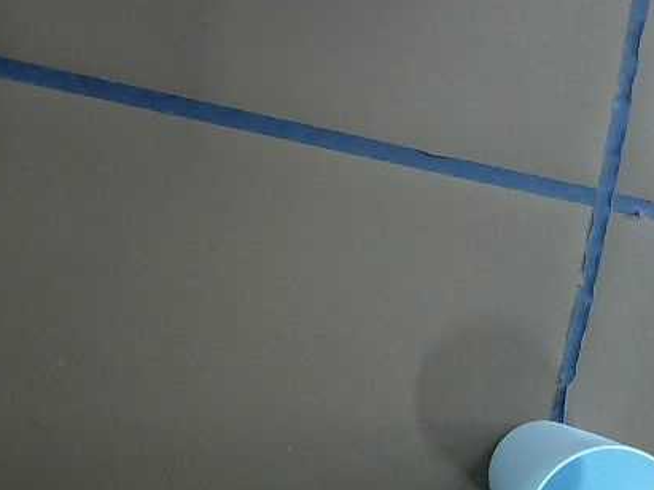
Q1. I'd like the distance from the camera to pixel (x=653, y=406). Measure in centimetres.
A1. 39.9

Q2. Report the depth value at pixel (x=572, y=420). Measure in centimetres.
A2. 39.5

Q3. For the log: distance between pixel (x=586, y=220) and pixel (x=244, y=466) in centimetres?
A3. 22.3

